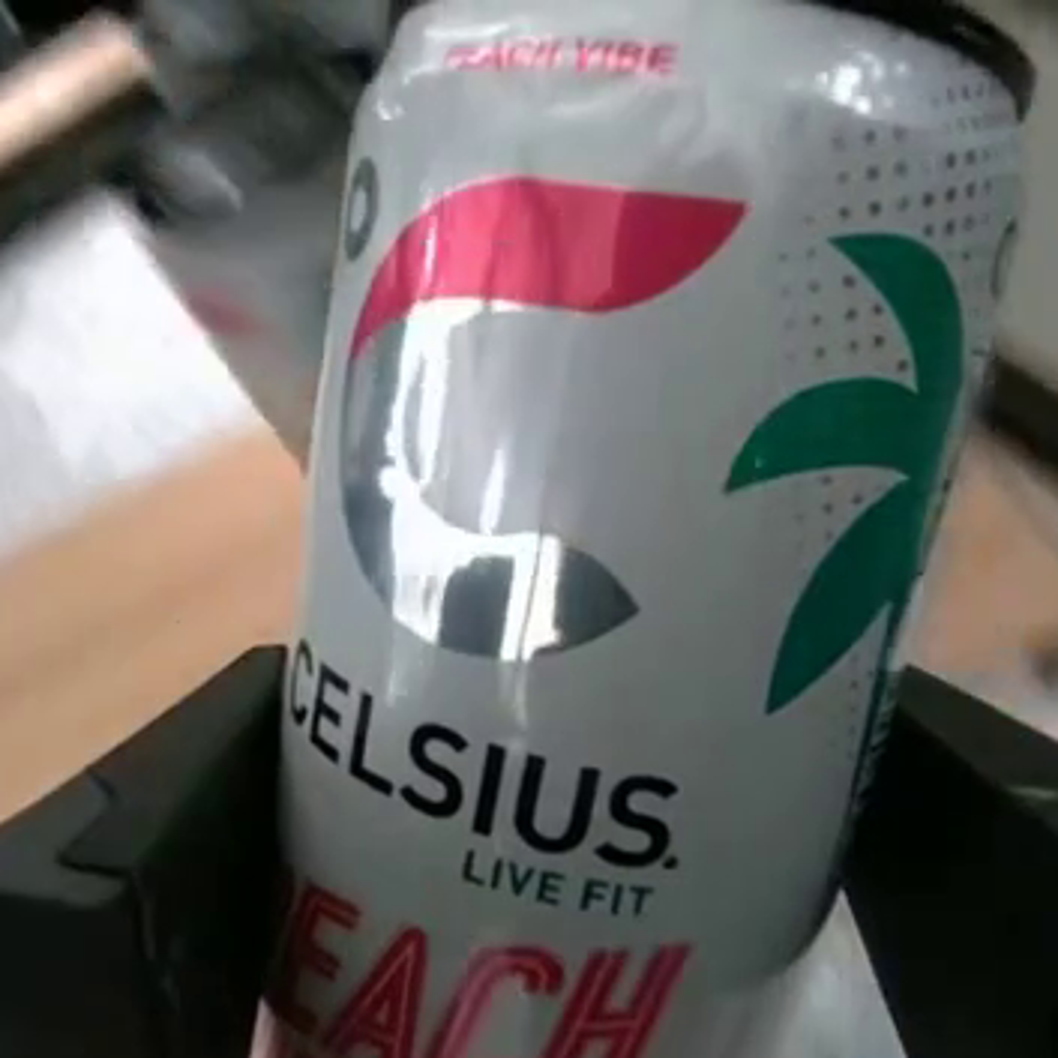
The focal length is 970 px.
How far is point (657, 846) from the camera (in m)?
0.08
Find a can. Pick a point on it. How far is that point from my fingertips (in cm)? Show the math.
Where the fingertips would meet: pixel (556, 699), depth ≈ 10.9 cm
Can: pixel (678, 214), depth ≈ 7.1 cm
Forward = object depth − fingertip depth = 7.1 − 10.9 = -3.8 cm
Right of the fingertips ≈ 0.5 cm
Down from the fingertips ≈ -4.2 cm
Total distance = √(forward² + right² + down²) = √((-3.8)² + 0.5² + (-4.2)²) = 5.7 cm
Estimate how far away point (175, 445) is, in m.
0.44
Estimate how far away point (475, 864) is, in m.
0.08
